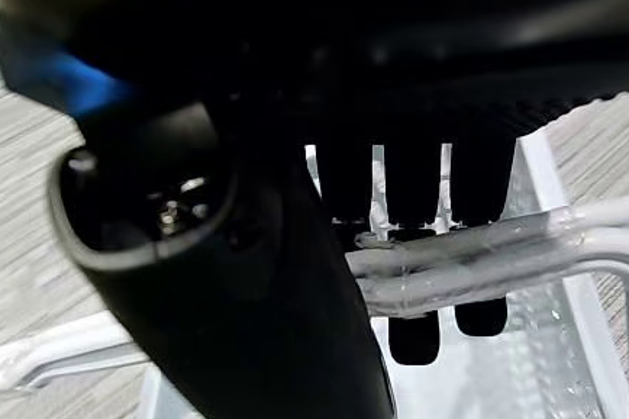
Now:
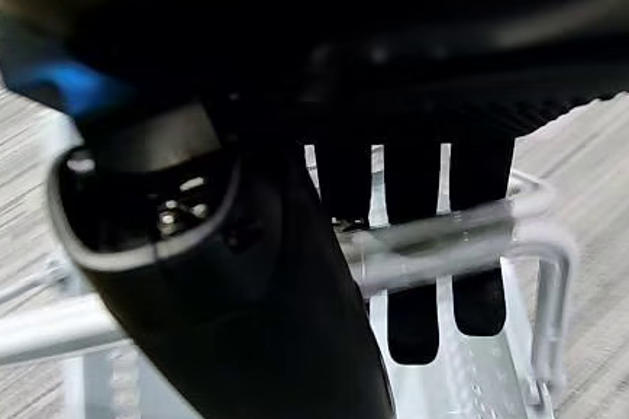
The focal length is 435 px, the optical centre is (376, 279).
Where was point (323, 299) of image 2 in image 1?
on the gripper
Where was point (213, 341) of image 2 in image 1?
on the gripper
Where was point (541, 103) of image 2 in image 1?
on the gripper
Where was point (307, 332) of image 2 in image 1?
on the gripper
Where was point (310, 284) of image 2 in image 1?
on the gripper
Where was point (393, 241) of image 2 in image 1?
moved
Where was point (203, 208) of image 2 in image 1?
on the gripper
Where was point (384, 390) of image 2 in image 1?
on the gripper
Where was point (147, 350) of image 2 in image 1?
on the gripper
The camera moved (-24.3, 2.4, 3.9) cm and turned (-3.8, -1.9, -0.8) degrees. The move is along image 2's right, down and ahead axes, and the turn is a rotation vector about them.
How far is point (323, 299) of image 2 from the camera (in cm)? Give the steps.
In image 1: it moves with the camera, so can't triangulate
Depth ≈ 6.6 cm
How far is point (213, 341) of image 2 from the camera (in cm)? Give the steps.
In image 1: it moves with the camera, so can't triangulate
Depth ≈ 6.0 cm
